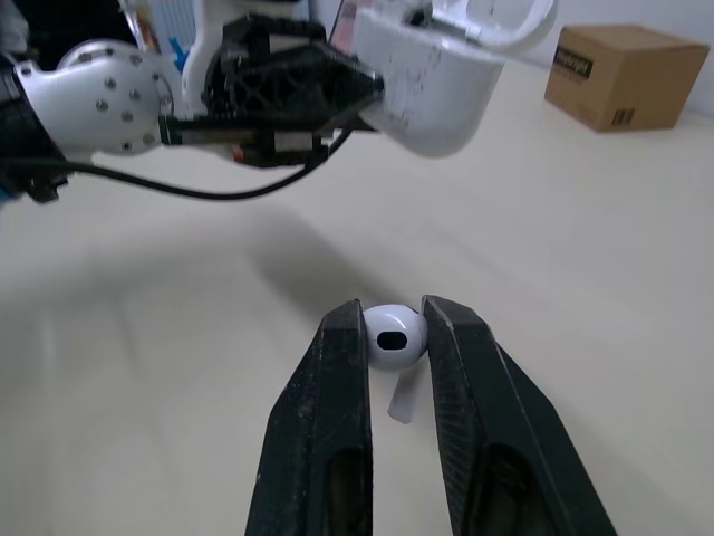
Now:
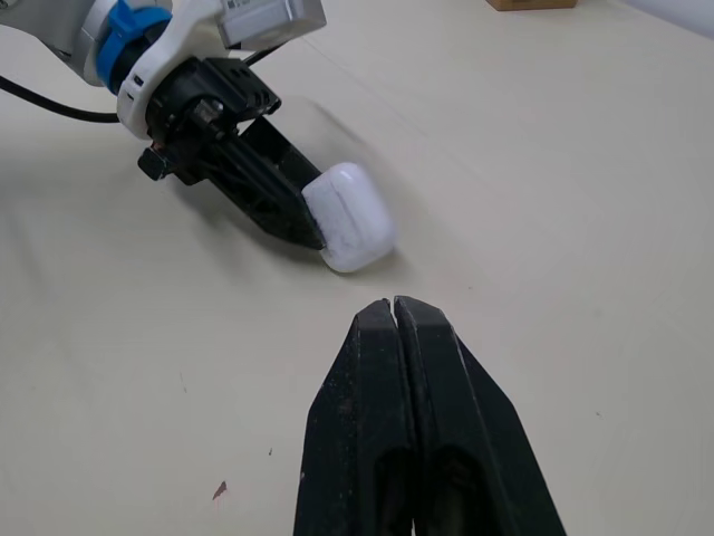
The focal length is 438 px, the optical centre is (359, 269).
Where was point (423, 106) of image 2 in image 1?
[547, 228]
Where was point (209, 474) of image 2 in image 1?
out of view
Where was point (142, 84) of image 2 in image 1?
moved
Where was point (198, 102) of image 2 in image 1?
moved
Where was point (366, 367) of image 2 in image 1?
on the gripper
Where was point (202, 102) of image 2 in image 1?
moved
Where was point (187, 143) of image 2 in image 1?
moved
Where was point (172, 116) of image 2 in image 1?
moved
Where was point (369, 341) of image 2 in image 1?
on the gripper
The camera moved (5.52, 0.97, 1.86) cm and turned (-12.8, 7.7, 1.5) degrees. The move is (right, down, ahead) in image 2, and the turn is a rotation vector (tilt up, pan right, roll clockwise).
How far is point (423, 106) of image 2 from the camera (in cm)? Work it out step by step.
In image 1: (547, 228)
Lens distortion: small
Without the rotation = (547, 228) rotated by (12.8, -7.7, -1.5) degrees = (485, 126)
Parallax in x = 485 - 423 = 62 px
Pixels from centre = 485 - 359 = 126 px
Depth = (focal length * move right - pixels from centre * move ahead) / parallax = (438 * 5.52 - 126 * 1.86) / 62 = (2417.76 - 234.36) / 62 = 2183.4 / 62 = 35.2 cm
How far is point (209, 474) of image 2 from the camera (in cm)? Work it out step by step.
In image 1: out of view, so can't triangulate
Depth by eye ~ 17.6 cm
